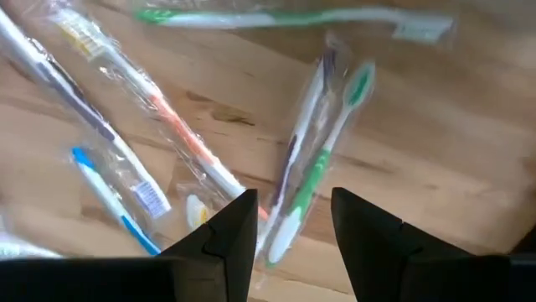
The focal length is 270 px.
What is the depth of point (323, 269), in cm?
25.2
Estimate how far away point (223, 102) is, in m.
0.186
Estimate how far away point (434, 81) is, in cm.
18.4
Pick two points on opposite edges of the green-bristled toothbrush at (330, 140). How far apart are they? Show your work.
True span ≈ 18.8 cm
Endpoints: (266, 264), (372, 62)
Apparent span = √((372 - 266)² + (264 - 62)²) = 228 px
